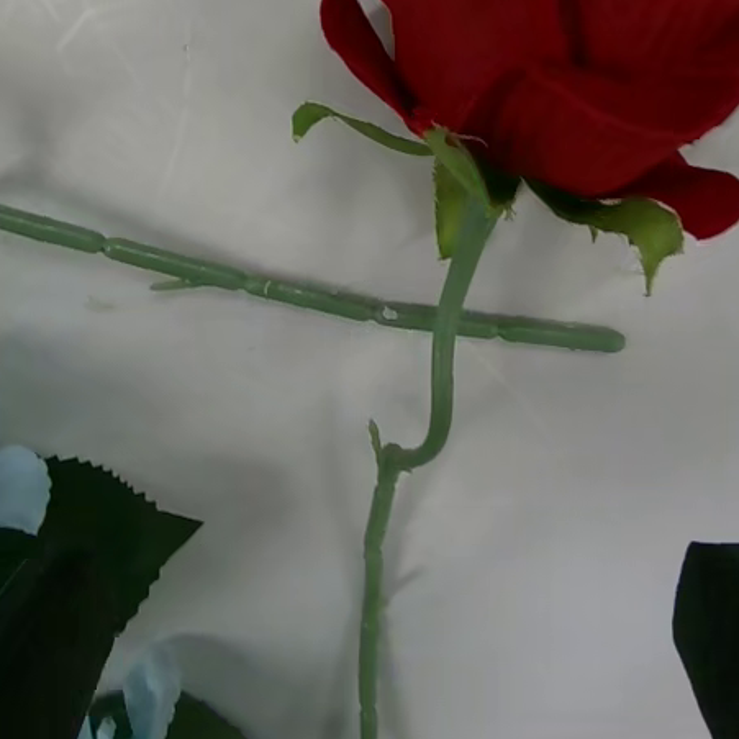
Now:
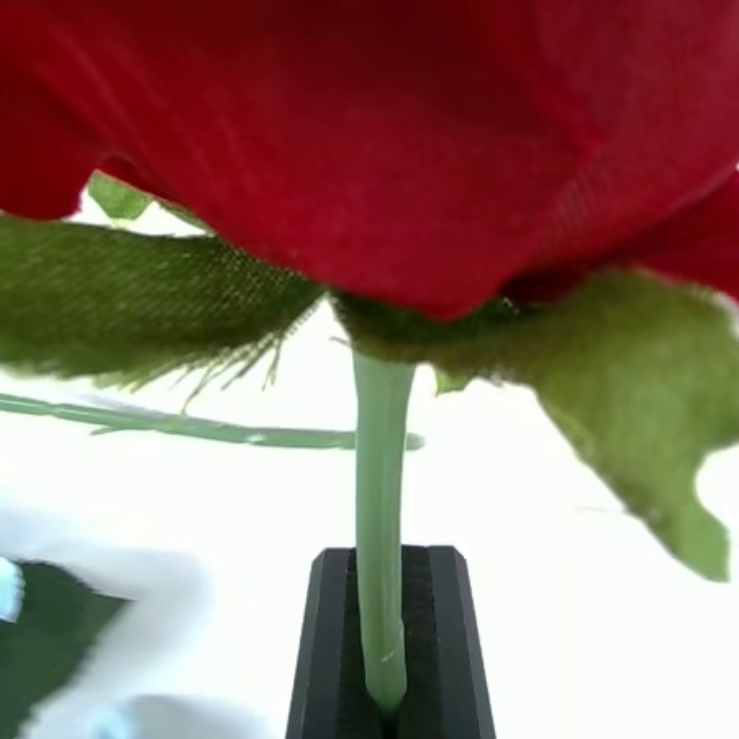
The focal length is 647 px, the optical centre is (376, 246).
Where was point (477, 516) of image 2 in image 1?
[676, 451]
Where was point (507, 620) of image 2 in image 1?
hidden
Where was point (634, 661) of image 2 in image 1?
out of view
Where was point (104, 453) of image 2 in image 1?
[170, 319]
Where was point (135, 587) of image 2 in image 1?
[197, 504]
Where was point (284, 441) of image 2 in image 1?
[425, 323]
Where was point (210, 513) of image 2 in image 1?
[309, 415]
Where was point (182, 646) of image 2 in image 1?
[253, 583]
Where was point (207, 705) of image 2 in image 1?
[277, 657]
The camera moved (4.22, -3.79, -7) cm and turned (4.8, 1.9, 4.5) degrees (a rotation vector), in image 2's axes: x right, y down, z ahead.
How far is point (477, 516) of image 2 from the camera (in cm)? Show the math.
Match in image 1: (676, 451)
Lens distortion: small
With the camera's turn undone = (676, 451) rotated by (-4.8, -1.9, -4.5) degrees = (676, 485)
Shift in x = 676 - 477 = 199 px
Pixels from centre = 676 - 376 = 300 px
Depth = (focal length · move right - pixels from centre · move ahead) / shift = (647 · 4.22 - 300 · (-7)) / 199 = (2730.34 - (-2100)) / 199 = 4830.34 / 199 = 24.3 cm
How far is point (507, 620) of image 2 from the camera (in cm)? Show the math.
Match in image 1: hidden, so can't triangulate
Estimated depth ≈ 25.3 cm
